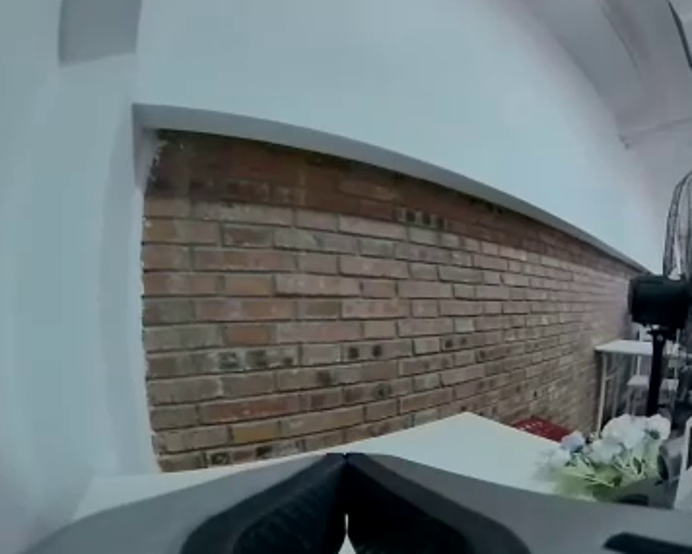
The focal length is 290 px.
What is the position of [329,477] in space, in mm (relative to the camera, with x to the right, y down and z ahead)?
(-6, 68, 86)

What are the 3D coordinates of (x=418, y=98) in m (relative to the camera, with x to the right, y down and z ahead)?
(0.211, -0.527, 0.791)

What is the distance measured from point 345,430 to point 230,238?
1.917 feet

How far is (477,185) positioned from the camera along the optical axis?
0.91 meters

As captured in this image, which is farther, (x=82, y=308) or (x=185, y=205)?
(x=185, y=205)

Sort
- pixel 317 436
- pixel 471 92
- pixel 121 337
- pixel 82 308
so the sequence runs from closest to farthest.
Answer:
pixel 82 308, pixel 121 337, pixel 317 436, pixel 471 92

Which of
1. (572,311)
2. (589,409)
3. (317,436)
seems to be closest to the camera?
(317,436)

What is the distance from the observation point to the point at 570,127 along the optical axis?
1.45 meters

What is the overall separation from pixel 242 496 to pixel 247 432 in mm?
659

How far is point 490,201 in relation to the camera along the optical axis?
1.05 metres

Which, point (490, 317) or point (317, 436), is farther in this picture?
point (490, 317)

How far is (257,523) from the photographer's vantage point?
0.181ft

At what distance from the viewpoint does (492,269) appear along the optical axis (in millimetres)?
1103

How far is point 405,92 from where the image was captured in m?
0.77

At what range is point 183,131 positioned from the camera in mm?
631

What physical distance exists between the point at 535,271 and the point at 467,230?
529mm

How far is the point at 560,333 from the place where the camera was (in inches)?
53.91

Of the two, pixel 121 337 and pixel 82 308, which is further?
pixel 121 337

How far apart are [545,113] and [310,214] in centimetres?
139.4

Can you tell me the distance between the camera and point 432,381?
0.90 m

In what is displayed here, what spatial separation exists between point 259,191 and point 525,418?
144.5 centimetres

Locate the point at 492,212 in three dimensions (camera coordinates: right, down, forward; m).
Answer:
(0.603, -0.274, 1.140)

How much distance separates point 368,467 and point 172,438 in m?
0.66
